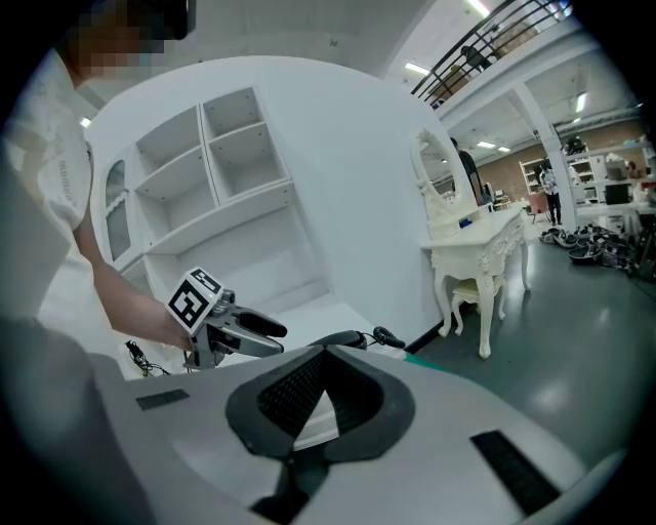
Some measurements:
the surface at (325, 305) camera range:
64.4 cm
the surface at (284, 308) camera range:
75.8 cm
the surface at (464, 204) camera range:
98.8 cm
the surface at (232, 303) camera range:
24.4 cm
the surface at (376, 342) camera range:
30.6 cm
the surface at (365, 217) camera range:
83.5 cm
